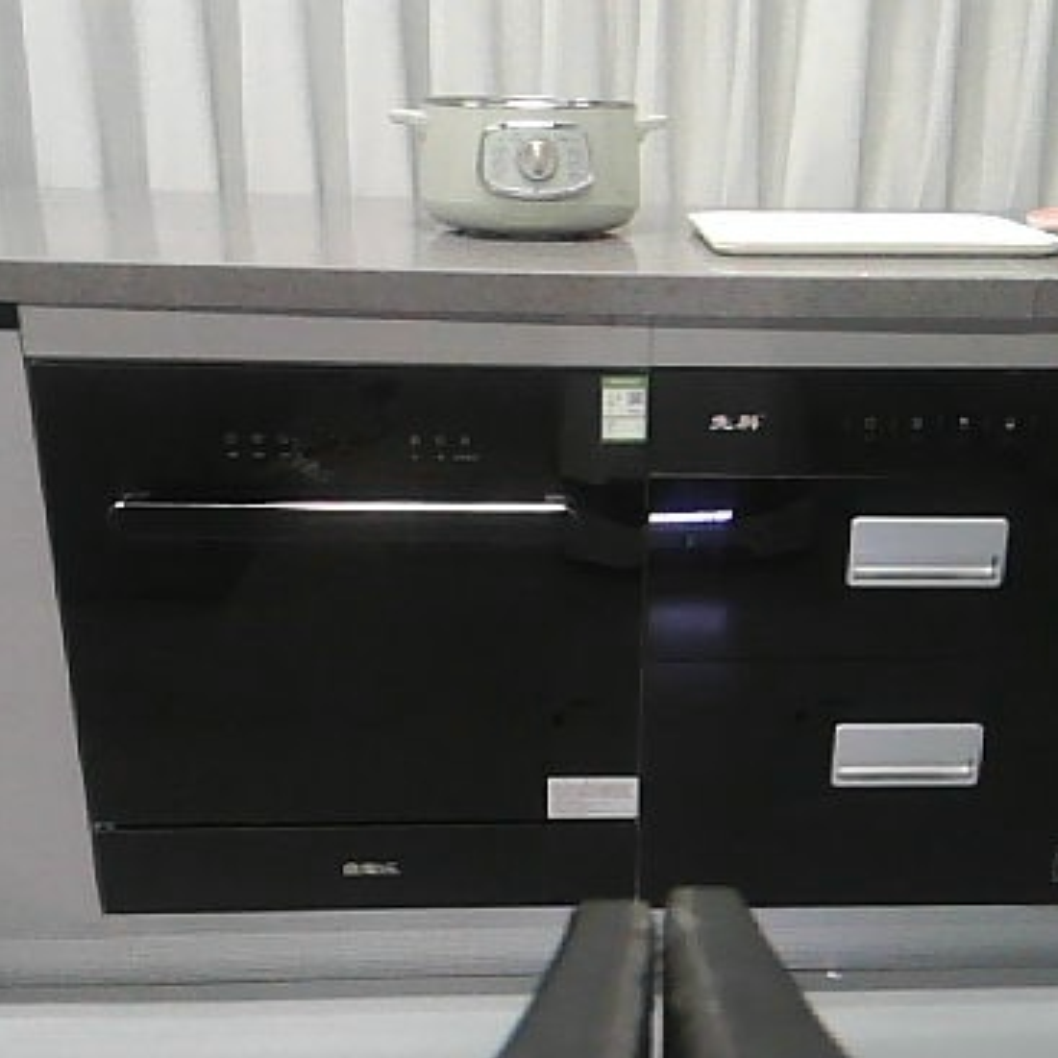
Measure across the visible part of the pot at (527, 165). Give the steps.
Physical size ≈ 23.9 cm
Edge pixels: (416, 165), (638, 165)
Size in pixels = 638 - 416 = 222 px
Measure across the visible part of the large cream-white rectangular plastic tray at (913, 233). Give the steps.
Physical size ≈ 38.0 cm
Edge pixels: (699, 233), (1045, 233)
Size in pixels = 1045 - 699 = 346 px
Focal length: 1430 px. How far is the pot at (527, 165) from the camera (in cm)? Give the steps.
Distance from the camera = focal length * physical size / size in pixels = 1430 * 23.9 / 222 = 154.0 cm
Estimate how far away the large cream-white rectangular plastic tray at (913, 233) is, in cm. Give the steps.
Distance from the camera = focal length * physical size / size in pixels = 1430 * 38.0 / 346 = 157.1 cm
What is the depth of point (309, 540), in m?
1.422
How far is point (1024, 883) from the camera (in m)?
1.648
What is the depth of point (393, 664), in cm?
148.6
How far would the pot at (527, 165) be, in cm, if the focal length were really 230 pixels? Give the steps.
Distance from the camera = focal length * physical size / size in pixels = 230 * 23.9 / 222 = 24.8 cm
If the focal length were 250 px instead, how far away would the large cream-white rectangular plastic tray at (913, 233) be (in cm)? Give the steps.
Distance from the camera = focal length * physical size / size in pixels = 250 * 38.0 / 346 = 27.5 cm
